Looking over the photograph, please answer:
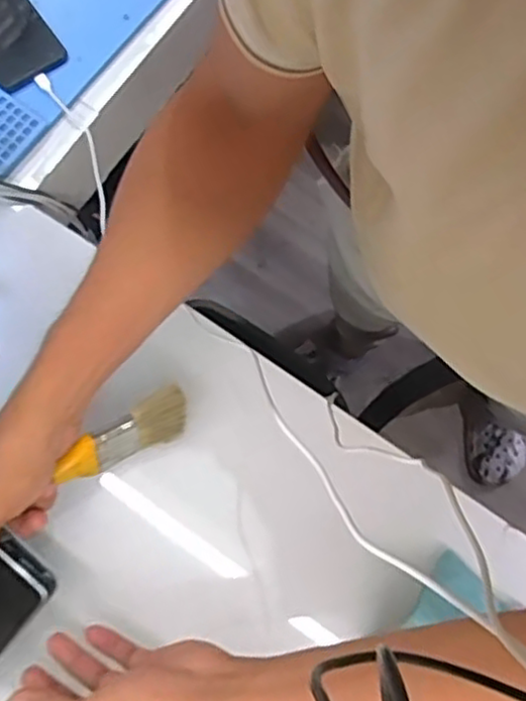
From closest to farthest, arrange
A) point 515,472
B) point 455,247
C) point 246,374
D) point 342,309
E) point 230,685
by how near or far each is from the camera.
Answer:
point 455,247 → point 230,685 → point 246,374 → point 342,309 → point 515,472

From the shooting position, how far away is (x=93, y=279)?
452 mm

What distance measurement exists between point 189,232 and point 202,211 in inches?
0.65

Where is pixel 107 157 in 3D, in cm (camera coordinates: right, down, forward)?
(-17.3, -21.6, 73.1)

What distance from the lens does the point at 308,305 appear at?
1417mm

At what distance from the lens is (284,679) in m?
0.42

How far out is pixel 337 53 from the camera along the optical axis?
29.2 cm

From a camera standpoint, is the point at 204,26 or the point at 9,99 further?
the point at 204,26

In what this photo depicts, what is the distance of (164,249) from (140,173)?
5.2 cm

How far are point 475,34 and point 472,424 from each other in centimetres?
122.3

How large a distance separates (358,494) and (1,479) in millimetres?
294

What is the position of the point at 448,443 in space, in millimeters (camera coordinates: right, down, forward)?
(359, 169, 1376)

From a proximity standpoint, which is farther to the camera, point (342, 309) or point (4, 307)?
point (342, 309)

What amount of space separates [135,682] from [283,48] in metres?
0.37

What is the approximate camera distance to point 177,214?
1.419ft

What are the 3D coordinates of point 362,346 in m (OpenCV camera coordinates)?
(0.187, -0.015, 1.302)

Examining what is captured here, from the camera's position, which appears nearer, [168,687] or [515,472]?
[168,687]

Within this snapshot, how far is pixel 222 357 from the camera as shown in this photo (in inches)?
23.66

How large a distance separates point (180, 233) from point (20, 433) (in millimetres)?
172

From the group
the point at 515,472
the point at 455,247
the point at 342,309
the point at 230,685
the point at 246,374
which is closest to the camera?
the point at 455,247

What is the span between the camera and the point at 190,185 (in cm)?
42.5

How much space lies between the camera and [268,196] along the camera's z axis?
1.487ft

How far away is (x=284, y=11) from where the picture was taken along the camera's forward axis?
30.0cm
